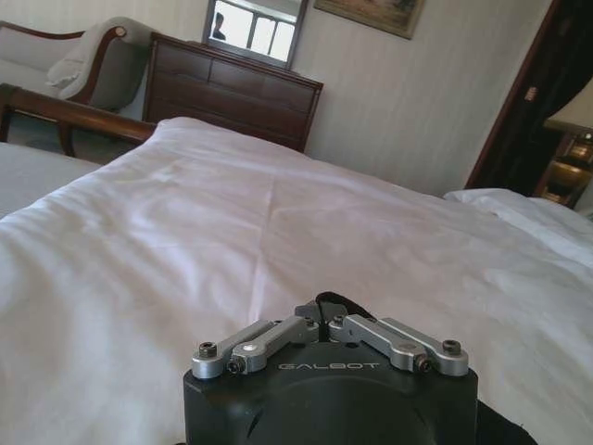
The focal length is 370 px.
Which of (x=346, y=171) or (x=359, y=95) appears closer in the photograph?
(x=346, y=171)

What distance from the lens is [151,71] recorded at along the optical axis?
94.88 inches

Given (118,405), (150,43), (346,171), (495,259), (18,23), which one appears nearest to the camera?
(118,405)

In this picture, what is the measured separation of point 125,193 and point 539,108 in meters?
3.349

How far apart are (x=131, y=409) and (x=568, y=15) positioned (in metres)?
3.665

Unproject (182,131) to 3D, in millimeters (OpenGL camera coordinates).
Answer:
(-306, 256, -968)

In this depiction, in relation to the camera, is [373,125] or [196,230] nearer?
[196,230]

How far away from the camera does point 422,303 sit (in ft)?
1.513

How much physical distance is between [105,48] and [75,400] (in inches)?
95.78

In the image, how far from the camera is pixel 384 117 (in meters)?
3.092

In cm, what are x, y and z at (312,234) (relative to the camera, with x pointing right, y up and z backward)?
(2.2, -1.0, -55.6)

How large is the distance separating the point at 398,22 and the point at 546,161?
5.388ft

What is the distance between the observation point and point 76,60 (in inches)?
91.68

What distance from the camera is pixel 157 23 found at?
2728 mm

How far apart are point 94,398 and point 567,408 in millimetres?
409

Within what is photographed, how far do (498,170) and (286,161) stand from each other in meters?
2.790

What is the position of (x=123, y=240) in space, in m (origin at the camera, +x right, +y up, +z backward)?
(-0.199, -0.015, -0.415)

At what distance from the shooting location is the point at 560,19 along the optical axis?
2723 mm

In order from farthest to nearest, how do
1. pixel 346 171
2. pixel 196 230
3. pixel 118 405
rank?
pixel 346 171 → pixel 196 230 → pixel 118 405

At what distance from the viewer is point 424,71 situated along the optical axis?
9.751 ft

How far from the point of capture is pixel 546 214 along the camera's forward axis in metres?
1.220

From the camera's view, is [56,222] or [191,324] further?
[56,222]

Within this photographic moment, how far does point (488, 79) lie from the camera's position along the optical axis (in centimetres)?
301.8
